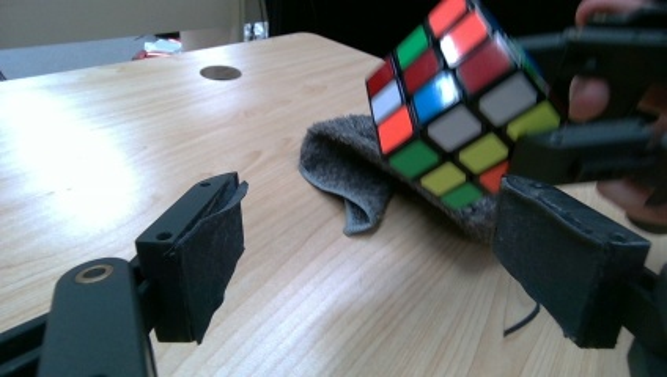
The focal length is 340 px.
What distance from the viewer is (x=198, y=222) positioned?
0.068 m

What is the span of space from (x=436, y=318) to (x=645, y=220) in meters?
0.131

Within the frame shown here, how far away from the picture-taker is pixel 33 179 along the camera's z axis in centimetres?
22.8

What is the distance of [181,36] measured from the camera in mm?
1918

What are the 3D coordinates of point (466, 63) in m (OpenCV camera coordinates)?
(0.048, -0.044, 0.119)

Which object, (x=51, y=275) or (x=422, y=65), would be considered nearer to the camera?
(x=422, y=65)

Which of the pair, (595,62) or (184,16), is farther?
(184,16)

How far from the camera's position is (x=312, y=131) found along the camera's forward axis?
0.890 feet

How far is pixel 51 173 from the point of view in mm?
235

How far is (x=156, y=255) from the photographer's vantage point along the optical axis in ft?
0.200

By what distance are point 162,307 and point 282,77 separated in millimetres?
402

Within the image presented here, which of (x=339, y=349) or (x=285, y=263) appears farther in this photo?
(x=285, y=263)

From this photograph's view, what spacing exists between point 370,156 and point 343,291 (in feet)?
0.336

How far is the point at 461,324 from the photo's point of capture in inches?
7.39

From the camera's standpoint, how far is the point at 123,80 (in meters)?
0.362

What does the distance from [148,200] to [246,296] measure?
10.3 cm

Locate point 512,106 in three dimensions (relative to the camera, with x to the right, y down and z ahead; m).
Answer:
(0.063, -0.028, 0.118)

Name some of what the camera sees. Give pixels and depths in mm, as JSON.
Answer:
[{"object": "cube", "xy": [456, 101], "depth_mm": 117}, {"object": "cloth", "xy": [346, 168], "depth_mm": 271}]
